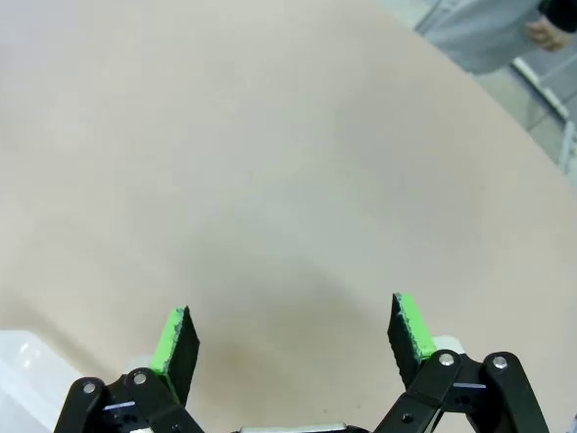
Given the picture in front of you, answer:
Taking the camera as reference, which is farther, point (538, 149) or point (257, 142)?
point (538, 149)

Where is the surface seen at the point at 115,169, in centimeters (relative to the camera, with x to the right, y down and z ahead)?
(-12.4, -3.4, 23.2)

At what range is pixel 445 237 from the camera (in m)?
0.266

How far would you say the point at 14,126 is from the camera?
0.222 meters

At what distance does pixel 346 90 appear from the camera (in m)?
0.268

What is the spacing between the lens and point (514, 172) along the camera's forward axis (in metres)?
0.288

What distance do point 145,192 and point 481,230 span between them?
0.880 ft

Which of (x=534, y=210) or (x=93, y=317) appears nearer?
(x=93, y=317)

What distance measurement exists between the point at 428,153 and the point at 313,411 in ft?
0.722

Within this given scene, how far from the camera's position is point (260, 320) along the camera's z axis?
235 mm

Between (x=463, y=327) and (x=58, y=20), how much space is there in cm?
44.5

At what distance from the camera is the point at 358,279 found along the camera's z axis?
24.9 cm

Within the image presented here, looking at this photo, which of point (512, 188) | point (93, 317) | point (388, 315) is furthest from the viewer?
point (512, 188)

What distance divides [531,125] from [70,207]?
6.079 ft

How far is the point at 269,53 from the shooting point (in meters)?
0.262

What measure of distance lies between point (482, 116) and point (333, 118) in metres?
0.151

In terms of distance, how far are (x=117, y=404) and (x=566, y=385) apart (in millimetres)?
428

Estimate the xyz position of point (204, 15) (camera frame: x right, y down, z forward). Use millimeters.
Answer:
(-69, -168, 258)

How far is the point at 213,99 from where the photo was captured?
0.820 feet

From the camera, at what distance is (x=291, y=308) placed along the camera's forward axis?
23.9 centimetres

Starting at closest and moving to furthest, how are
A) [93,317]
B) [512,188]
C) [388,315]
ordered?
[93,317] → [388,315] → [512,188]

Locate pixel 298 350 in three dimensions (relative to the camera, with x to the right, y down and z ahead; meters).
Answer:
(0.007, 0.093, 0.236)

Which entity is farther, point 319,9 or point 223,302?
point 319,9
